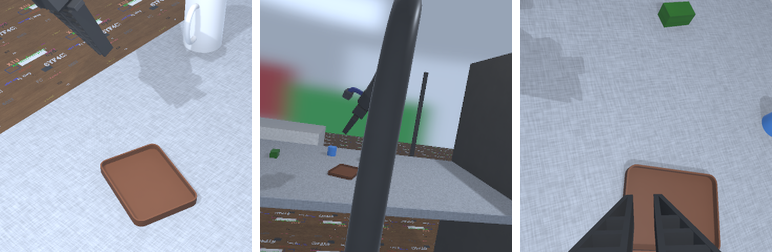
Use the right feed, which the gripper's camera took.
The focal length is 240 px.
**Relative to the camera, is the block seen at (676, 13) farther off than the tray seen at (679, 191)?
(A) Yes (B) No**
(A)

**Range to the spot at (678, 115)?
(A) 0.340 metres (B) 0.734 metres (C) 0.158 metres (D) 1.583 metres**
(A)

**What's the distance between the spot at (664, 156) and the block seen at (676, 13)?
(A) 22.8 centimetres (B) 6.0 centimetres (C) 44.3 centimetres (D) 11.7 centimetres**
(A)

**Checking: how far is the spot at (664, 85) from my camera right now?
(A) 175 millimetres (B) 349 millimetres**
(B)

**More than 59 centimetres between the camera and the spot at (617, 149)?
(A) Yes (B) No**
(B)

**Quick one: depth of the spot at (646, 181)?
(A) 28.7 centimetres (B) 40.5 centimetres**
(A)

